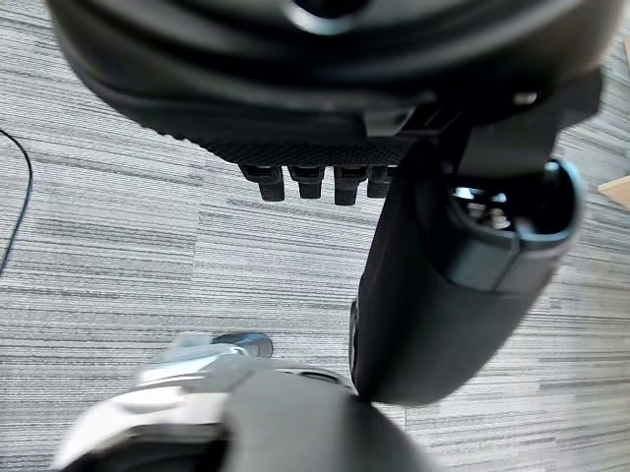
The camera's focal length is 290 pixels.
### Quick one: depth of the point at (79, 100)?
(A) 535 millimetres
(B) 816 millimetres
A

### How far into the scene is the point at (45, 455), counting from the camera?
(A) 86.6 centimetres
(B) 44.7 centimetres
B

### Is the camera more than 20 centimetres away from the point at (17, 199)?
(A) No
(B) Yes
B

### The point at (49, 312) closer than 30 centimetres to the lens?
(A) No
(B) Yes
A

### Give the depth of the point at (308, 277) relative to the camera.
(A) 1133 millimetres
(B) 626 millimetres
B

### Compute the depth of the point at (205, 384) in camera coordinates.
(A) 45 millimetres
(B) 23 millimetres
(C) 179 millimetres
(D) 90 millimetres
D

